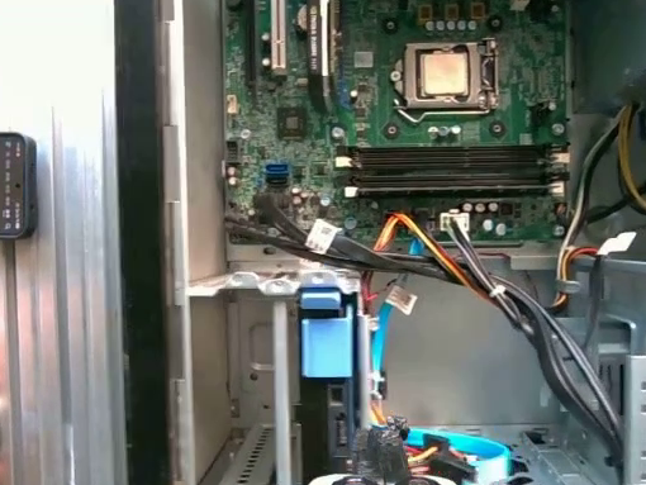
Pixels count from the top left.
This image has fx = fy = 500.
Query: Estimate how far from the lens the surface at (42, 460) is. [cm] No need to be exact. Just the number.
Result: 40
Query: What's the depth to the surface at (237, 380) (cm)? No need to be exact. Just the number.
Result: 38
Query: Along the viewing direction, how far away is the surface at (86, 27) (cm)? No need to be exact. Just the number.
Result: 39
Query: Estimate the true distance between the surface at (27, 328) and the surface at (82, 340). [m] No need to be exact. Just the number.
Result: 0.04
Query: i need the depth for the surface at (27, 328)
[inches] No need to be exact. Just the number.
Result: 16
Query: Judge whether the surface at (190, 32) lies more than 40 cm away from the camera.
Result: no
